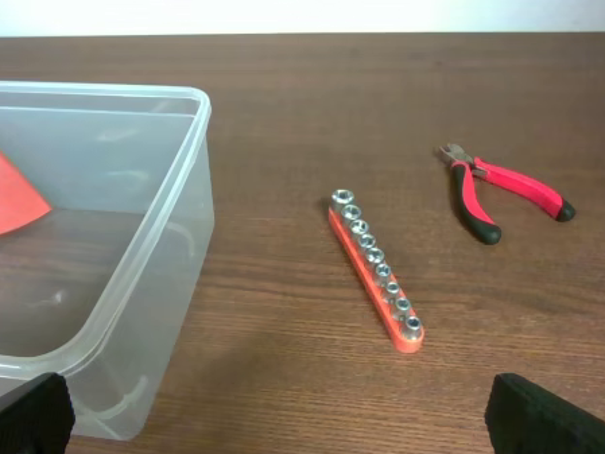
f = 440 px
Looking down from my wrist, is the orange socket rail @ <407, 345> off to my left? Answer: Nope.
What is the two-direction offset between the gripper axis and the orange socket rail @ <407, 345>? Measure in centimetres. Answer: Right 7.3 centimetres; down 8.3 centimetres.
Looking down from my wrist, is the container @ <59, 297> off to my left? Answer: Yep.
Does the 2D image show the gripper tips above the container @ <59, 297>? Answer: Nope.
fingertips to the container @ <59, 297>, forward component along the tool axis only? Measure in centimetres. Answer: 17.0 centimetres.
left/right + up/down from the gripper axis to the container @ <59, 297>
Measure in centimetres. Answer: Left 14.1 centimetres; down 8.4 centimetres.
